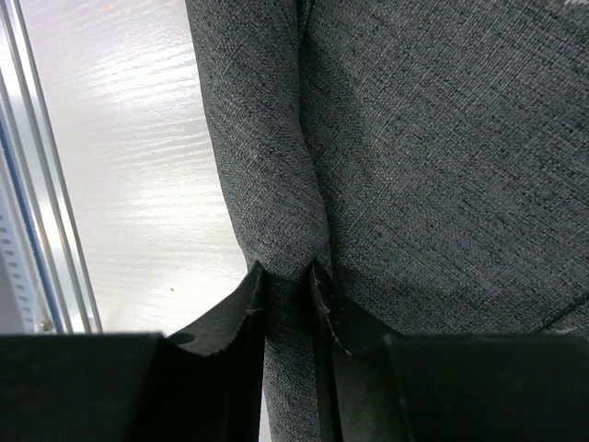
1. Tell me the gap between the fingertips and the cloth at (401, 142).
67 mm
